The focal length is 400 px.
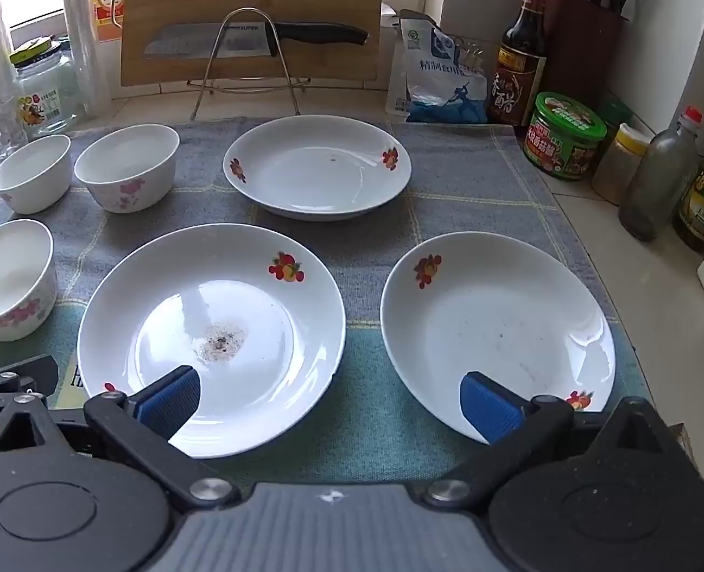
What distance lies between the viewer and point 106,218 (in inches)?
13.71

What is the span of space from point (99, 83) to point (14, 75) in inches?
5.90

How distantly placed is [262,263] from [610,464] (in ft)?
0.914

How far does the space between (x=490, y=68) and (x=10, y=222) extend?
60.6 cm

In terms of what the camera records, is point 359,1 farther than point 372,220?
Yes

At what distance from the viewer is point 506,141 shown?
0.498 m

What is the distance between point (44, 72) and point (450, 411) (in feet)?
2.184

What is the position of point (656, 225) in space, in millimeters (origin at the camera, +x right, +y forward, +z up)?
(367, 380, 70)

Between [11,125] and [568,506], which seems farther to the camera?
[11,125]

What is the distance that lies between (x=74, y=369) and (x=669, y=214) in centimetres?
61.1

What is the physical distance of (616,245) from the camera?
392 millimetres

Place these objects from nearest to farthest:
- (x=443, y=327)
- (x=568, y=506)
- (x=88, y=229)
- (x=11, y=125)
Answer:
(x=568, y=506), (x=443, y=327), (x=88, y=229), (x=11, y=125)

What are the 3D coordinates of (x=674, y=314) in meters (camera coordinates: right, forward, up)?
(0.347, 0.331, -0.032)

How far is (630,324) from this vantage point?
317mm

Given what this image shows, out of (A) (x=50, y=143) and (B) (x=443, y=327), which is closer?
(B) (x=443, y=327)

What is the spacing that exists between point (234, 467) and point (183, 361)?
0.082m

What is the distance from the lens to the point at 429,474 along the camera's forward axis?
0.737 ft

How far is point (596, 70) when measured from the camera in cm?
44.3

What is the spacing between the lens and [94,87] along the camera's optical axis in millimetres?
473

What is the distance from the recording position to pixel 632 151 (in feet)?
1.294

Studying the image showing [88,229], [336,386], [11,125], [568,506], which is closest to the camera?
[568,506]

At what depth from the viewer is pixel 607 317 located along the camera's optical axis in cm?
31.8

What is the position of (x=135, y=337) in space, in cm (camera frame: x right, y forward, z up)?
(-15.5, 26.0, -3.8)
